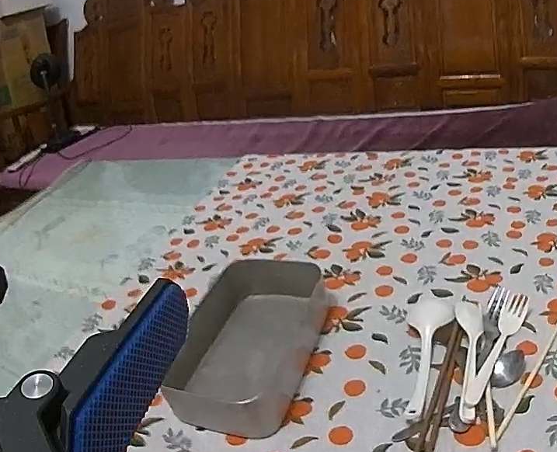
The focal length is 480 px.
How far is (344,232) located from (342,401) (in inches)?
12.09

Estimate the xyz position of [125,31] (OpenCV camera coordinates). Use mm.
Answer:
(-702, -806, 1898)

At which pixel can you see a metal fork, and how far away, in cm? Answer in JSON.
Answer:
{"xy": [503, 318], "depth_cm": 45.5}

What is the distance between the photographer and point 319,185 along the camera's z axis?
840 millimetres

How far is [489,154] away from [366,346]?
1.644 feet

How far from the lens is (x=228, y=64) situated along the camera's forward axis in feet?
5.618

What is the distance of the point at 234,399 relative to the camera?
454 millimetres

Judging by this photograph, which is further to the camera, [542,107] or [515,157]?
[542,107]

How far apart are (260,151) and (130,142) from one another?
0.645 m

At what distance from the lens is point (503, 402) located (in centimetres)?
37.0

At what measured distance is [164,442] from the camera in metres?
0.423

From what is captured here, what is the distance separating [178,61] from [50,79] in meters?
0.606

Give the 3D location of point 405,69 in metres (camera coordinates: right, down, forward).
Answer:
(0.397, -0.498, 1.430)

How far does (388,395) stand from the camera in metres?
0.418

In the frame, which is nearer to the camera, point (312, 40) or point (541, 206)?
point (541, 206)

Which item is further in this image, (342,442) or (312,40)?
(312,40)

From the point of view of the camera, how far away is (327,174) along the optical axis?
87.9cm

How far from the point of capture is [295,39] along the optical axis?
1.570 m
